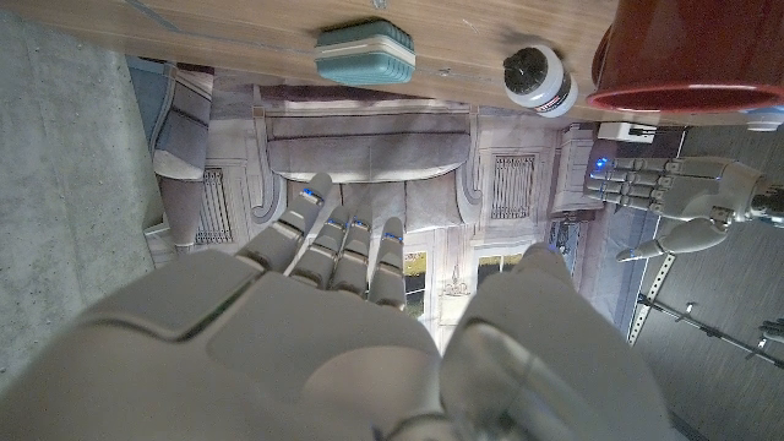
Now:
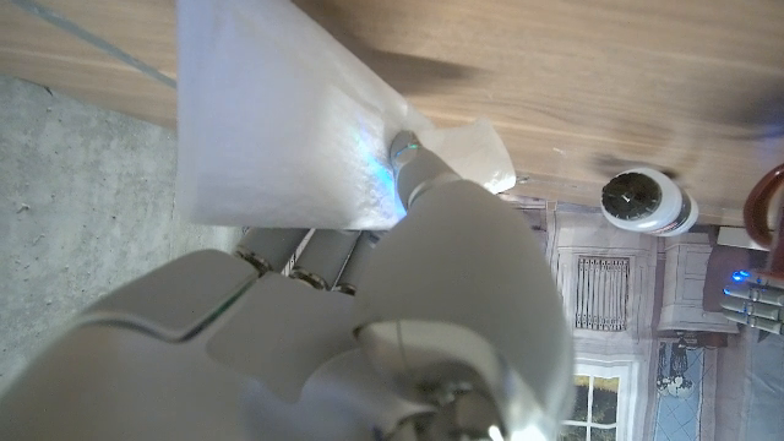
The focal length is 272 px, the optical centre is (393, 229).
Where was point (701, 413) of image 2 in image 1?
[573, 269]
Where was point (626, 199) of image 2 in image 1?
[521, 71]
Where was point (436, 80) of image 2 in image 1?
out of view
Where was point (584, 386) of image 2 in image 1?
[497, 264]
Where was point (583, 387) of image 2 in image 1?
[496, 265]
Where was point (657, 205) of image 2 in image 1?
[543, 76]
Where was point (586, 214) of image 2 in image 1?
[503, 117]
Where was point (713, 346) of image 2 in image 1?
[586, 220]
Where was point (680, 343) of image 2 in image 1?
[565, 221]
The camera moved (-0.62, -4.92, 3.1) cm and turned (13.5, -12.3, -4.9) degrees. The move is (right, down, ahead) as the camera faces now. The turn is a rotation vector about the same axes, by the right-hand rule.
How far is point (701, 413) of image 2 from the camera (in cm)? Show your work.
In image 1: (573, 269)
Lens distortion: small, but non-square pixels can throw off triangulation
Estimated depth ≈ 72.8 cm
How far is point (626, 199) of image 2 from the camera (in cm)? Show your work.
In image 1: (521, 71)
Lens distortion: small, but non-square pixels can throw off triangulation
Estimated depth ≈ 26.6 cm
